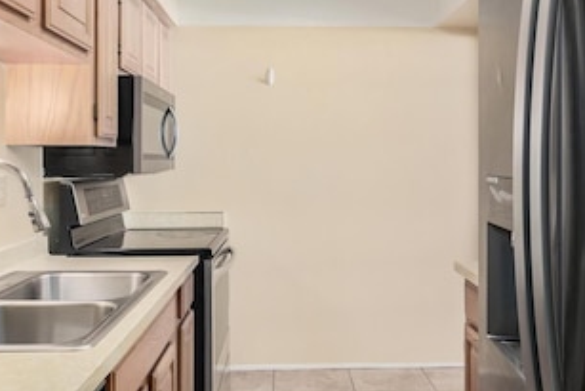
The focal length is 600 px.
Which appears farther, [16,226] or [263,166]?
[263,166]

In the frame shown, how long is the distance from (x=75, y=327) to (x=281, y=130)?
6.90 ft

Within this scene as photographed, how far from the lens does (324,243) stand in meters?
3.74

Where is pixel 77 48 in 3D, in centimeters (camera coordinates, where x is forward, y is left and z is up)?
(200, 72, 50)

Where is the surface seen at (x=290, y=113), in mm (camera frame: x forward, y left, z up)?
(3678, 9, 515)

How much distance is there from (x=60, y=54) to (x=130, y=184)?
173 centimetres

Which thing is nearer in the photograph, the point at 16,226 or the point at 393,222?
the point at 16,226

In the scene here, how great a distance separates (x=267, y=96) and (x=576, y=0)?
2.99m

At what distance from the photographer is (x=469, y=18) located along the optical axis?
11.1 feet

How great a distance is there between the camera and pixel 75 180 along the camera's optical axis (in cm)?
272

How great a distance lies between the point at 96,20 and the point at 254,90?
156cm

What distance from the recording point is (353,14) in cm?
365

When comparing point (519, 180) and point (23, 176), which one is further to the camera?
point (23, 176)

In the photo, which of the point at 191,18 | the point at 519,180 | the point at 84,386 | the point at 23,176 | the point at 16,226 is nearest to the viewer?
the point at 519,180

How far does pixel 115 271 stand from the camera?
218 centimetres

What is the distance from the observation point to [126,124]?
2.54 metres

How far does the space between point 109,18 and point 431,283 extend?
2470mm

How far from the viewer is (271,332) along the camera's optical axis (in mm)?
3760

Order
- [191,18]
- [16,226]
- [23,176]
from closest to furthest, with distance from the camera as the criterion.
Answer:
[23,176]
[16,226]
[191,18]

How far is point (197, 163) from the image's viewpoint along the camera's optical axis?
145 inches

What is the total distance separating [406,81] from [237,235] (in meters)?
1.43

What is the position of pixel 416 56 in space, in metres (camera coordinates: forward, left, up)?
(3.66, -0.78, 0.87)

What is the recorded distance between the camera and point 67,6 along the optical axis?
1890mm
